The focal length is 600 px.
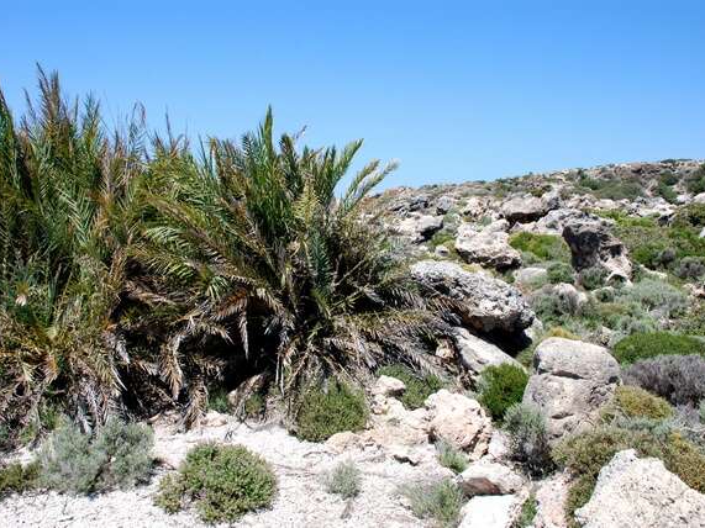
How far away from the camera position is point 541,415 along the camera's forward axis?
5.38 m

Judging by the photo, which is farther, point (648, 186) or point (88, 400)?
point (648, 186)

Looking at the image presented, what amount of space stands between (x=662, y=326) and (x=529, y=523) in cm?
674

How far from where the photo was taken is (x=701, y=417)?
5.75 metres

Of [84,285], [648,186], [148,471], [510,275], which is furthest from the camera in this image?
[648,186]

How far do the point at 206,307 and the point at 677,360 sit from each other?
17.4 feet

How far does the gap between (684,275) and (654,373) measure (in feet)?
30.5

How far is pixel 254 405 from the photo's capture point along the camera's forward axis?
621 cm

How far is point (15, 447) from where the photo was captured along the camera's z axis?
18.0ft

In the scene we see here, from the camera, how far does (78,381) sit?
570cm

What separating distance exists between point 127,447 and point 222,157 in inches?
151

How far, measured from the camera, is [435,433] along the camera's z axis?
5636 millimetres

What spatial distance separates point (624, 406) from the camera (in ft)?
18.2

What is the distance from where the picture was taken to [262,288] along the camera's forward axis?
6503mm

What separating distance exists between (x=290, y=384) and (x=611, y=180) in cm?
4687

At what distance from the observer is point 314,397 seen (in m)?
6.05

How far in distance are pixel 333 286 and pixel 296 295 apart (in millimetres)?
435

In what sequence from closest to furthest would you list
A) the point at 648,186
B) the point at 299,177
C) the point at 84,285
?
the point at 84,285 → the point at 299,177 → the point at 648,186

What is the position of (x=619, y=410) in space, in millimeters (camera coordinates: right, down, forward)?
(2445, 1342, 5514)

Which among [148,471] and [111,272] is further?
[111,272]

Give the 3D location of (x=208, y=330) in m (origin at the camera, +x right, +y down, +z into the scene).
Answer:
(-1.52, 0.69, 6.25)

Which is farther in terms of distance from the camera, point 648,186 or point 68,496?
point 648,186

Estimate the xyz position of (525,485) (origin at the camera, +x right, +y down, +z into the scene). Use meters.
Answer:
(1.41, 1.81, 4.89)
